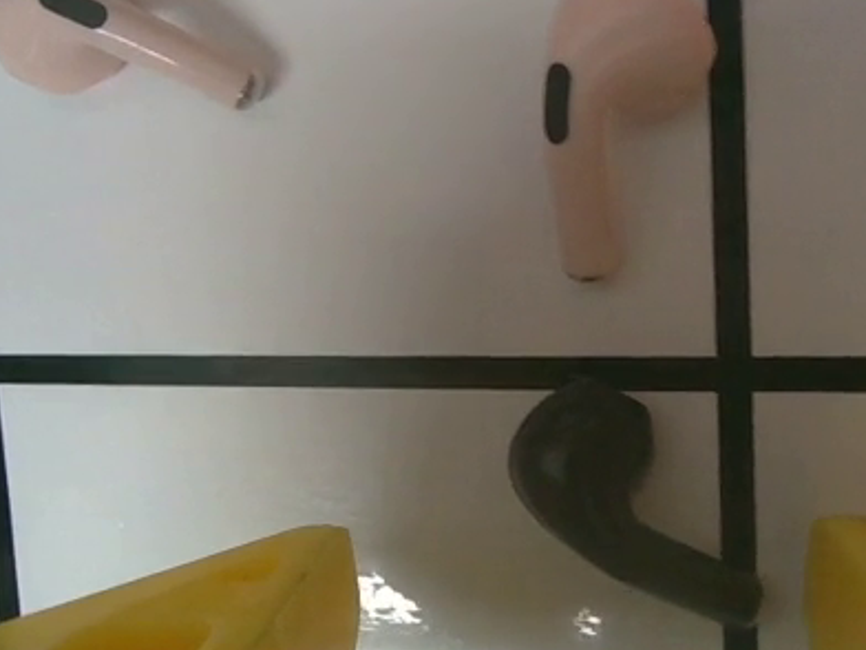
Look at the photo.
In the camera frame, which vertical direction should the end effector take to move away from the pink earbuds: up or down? Down.
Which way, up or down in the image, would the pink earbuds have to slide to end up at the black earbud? Down.
